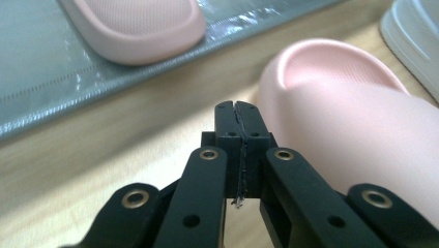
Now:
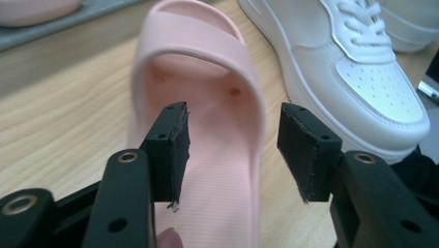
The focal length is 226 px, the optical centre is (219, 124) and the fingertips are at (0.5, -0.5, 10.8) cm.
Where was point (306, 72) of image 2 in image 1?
out of view
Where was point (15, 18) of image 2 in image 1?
[136, 58]
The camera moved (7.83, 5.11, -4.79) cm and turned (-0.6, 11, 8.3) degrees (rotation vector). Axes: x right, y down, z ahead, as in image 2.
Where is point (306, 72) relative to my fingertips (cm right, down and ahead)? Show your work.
Same point in image 1: out of view, so can't triangulate
Depth ≈ 20.4 cm
Right of the camera = (x - centre x) · depth / focal length = (306 - 219) · 20.4 / 226 = 7.9 cm
Down from the camera = (y - centre y) · depth / focal length = (72 - 124) · 20.4 / 226 = -4.7 cm
Offset = (right, down, depth) - fingertips = (7.9, -4.7, 20.4) - (0.5, -0.5, 10.8) = (7.4, -4.2, 9.6) cm
Between the fingers? no
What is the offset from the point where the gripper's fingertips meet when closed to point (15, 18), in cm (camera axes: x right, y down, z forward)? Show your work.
Same point in image 1: (136, 58)
Lens distortion: small
Without the rotation = (136, 58) rotated by (0.6, -11, -8.3) degrees = (72, 66)
Disparity in x = 72 - 15 = 57 px
Pixels from centre = 72 - 219 = -147 px
Depth = (focal length · move right - pixels from centre · move ahead) / disparity = (226 · 7.83 - (-147) · (-4.79)) / 57 = (1769.58 - 704.13) / 57 = 1065.45 / 57 = 18.7 cm
Right of the camera ≈ -17.1 cm
Down from the camera ≈ -8.9 cm
Offset = (right, down, depth) - fingertips = (-17.1, -8.9, 18.7) - (0.5, -0.5, 10.8) = (-17.6, -8.4, 7.9) cm
Between the fingers? no
